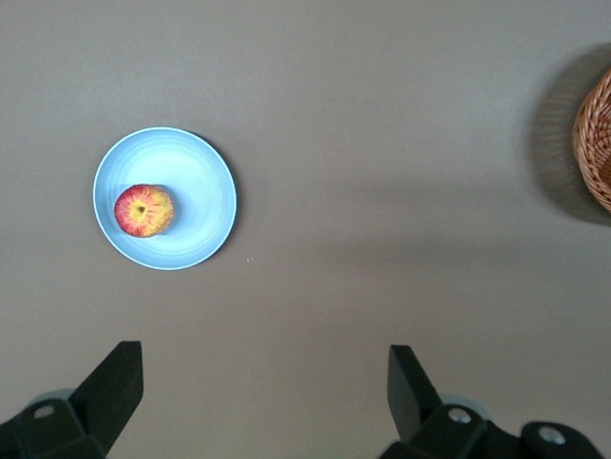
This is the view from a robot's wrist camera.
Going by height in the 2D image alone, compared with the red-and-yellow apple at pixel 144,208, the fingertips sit lower.
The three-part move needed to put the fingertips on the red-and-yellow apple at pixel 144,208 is 18 centimetres to the left, 3 centimetres up and 38 centimetres forward.
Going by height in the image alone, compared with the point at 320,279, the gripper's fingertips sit lower.
